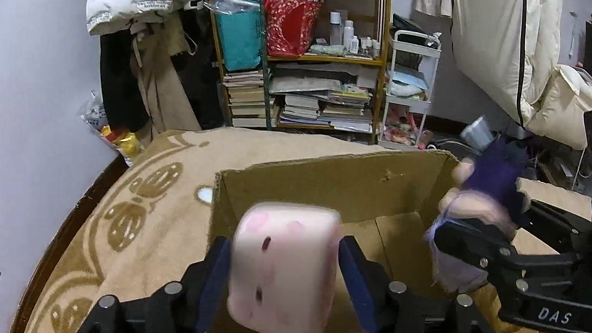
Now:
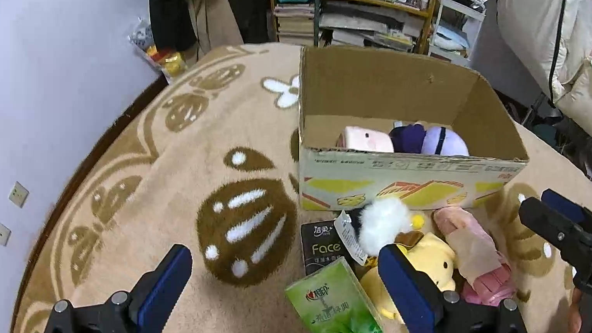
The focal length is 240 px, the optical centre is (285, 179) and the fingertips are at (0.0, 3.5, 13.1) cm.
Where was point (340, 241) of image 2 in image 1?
out of view
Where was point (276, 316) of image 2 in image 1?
out of view
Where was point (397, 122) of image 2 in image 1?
[350, 228]
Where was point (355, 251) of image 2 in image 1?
out of view
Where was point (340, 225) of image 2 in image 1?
out of view
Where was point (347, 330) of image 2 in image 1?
out of view
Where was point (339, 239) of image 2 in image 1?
out of view
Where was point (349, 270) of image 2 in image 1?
out of view
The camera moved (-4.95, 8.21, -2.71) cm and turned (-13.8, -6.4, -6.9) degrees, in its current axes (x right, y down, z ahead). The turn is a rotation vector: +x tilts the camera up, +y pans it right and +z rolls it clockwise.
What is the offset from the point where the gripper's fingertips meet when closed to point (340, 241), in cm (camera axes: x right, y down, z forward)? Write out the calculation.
Match in image 1: out of view, so can't triangulate
Estimated depth ≈ 21.4 cm
Right of the camera ≈ 5.1 cm
Down from the camera ≈ 5.7 cm
Offset = (right, down, depth) − fingertips = (5.1, 5.7, 21.4) − (0.0, 3.5, 13.1) = (5.1, 2.2, 8.3) cm
If I closed now, would that point be between the fingertips? no
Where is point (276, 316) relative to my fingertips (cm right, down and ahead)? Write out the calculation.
Match in image 1: out of view, so can't triangulate
Estimated depth ≈ 19.9 cm
Right of the camera ≈ -0.8 cm
Down from the camera ≈ 12.8 cm
Offset = (right, down, depth) − fingertips = (-0.8, 12.8, 19.9) − (0.0, 3.5, 13.1) = (-0.8, 9.3, 6.8) cm
If I closed now, would that point be between the fingertips? no
